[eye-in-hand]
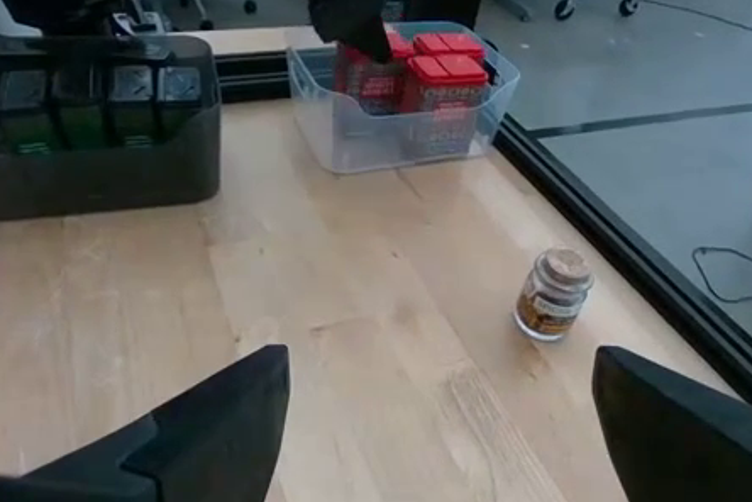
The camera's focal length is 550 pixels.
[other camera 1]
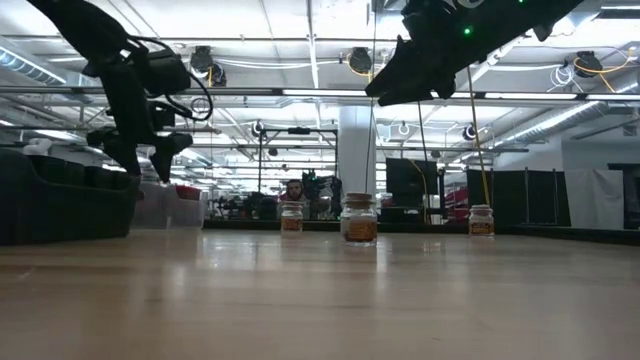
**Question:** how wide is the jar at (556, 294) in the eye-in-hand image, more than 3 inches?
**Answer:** No.

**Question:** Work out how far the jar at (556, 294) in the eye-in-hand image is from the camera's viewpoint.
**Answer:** Depth: 13.9 inches.

